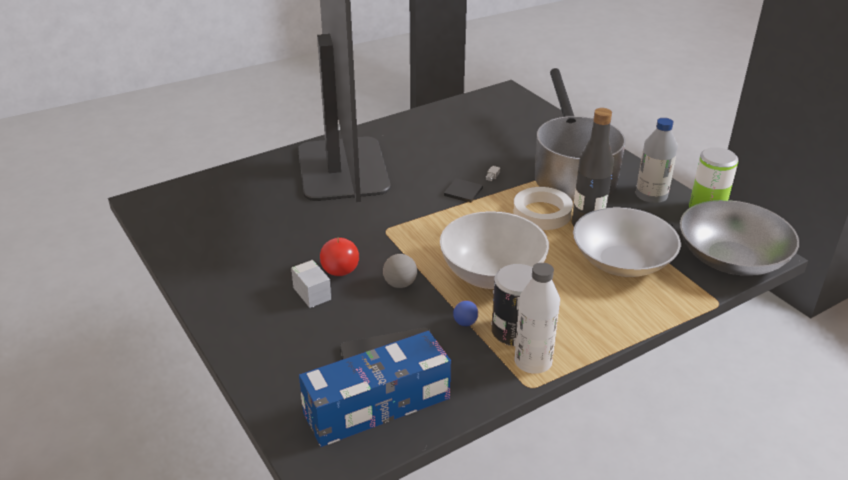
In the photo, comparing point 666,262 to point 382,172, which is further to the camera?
point 382,172

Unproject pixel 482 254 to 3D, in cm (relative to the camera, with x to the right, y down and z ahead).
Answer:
(10.3, 2.5, 149.4)

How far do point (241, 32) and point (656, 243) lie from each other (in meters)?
3.080

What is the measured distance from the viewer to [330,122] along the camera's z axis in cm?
163.8

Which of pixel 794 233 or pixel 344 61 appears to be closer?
pixel 344 61

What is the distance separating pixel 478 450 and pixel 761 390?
85.6 centimetres

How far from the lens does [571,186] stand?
1623mm

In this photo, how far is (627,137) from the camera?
364.9 centimetres

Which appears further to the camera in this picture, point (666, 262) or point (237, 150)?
point (237, 150)

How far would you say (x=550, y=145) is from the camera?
173.7cm

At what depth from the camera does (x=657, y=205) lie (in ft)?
5.349

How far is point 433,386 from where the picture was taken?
1.194 metres

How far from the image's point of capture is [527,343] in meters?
1.237

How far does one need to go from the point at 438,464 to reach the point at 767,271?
1124 millimetres

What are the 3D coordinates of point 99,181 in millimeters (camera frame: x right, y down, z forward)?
(-1280, -231, 3361)

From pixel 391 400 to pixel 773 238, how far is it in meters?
0.775

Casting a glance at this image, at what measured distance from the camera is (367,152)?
1.771 metres
